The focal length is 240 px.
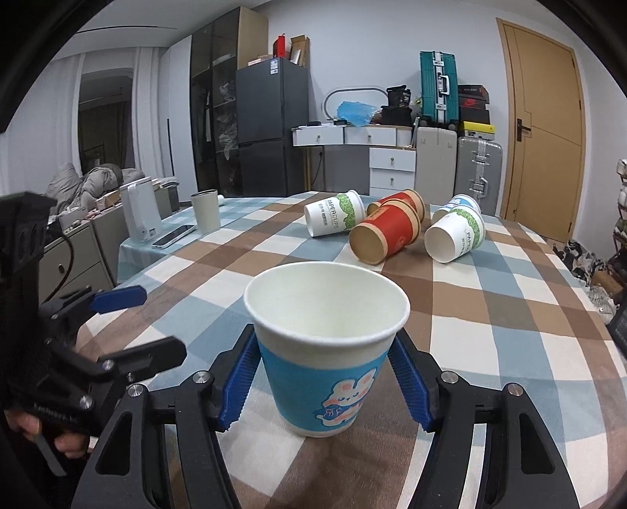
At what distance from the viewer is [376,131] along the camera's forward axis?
1.555 m

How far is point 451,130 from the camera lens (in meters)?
1.339

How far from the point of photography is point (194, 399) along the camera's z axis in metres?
0.060

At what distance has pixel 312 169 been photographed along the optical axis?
7.410ft

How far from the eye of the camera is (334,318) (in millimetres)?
131

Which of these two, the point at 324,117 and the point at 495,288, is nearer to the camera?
the point at 495,288

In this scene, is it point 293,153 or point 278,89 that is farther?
point 293,153

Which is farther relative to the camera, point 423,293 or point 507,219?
point 507,219

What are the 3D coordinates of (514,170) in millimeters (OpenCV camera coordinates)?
(1792, -933, 1578)

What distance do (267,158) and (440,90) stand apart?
1.569 meters

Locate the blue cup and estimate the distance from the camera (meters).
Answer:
(327, 352), 0.076 meters

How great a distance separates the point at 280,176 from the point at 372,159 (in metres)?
0.819

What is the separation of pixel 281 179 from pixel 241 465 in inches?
84.10

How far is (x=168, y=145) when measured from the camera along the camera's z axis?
7.674 ft

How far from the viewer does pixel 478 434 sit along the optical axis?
100 millimetres

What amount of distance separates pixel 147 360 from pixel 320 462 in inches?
4.25

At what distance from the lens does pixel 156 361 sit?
0.321 feet

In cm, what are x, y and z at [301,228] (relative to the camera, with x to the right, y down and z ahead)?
(-4.1, -7.5, 43.0)

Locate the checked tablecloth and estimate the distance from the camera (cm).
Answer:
(490, 313), 19.9 cm
